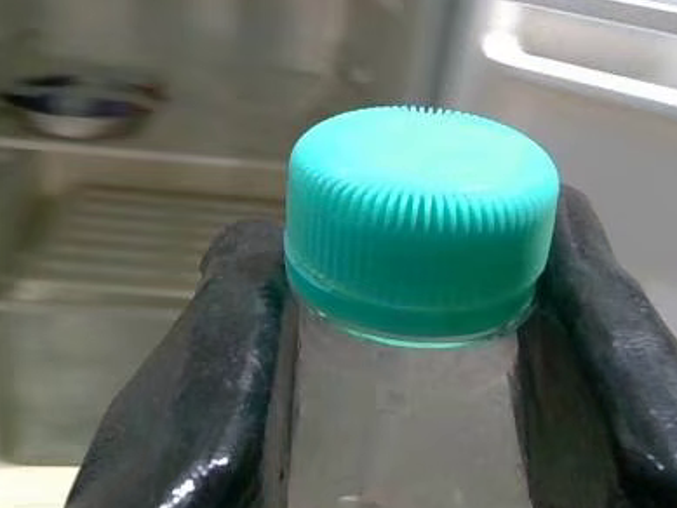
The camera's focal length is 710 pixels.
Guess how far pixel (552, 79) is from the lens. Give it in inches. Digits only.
16.6

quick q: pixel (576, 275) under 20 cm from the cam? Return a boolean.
true

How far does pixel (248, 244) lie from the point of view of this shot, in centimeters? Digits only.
8.2

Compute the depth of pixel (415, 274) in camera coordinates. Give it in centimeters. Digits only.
6.8

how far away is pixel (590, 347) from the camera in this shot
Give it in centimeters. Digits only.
6.5

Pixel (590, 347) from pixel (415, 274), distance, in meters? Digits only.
0.018

